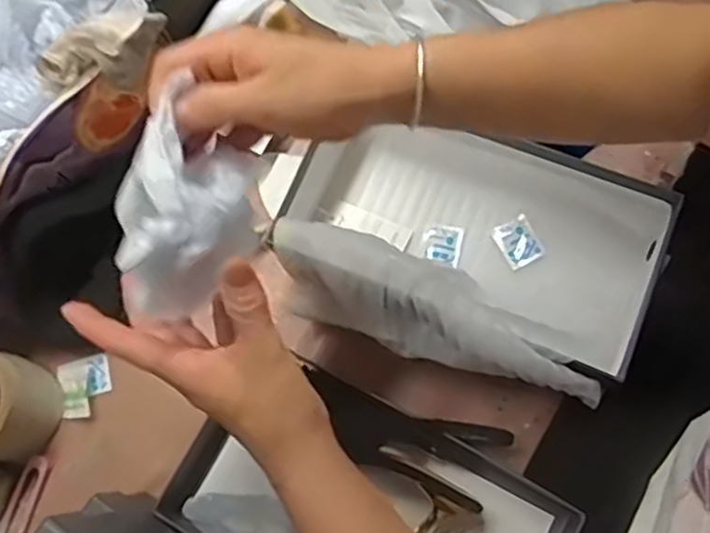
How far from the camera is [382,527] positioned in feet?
1.23

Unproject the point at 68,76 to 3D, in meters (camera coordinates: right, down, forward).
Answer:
(-0.223, -0.148, 0.555)

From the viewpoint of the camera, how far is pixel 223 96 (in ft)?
1.20

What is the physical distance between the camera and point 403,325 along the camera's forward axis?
53.9 centimetres

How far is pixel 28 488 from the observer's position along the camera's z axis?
609 millimetres

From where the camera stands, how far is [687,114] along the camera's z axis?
39.4 centimetres

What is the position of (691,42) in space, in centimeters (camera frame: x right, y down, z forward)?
(18.8, -12.5, 37.3)

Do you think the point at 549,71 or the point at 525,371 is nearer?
the point at 549,71

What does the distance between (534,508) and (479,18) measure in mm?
452

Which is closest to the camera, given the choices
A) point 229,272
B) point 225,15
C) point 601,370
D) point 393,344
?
point 229,272

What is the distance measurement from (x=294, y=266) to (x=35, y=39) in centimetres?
27.4

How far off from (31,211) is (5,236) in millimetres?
28

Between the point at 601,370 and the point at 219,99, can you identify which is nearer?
the point at 219,99

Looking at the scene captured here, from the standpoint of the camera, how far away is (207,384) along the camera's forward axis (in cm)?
37.7

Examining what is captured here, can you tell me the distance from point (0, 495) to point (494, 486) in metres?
0.42

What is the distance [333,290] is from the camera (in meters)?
0.54

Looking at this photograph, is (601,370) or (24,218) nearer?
(601,370)

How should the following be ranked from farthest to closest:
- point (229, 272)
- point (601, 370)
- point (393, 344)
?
point (393, 344)
point (601, 370)
point (229, 272)

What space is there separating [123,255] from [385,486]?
0.31 meters

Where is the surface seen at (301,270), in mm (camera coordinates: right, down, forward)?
(-43, 3, 555)

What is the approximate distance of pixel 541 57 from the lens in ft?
1.25

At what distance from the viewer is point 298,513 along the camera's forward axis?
37.3 centimetres

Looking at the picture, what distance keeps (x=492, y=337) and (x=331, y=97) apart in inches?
9.09
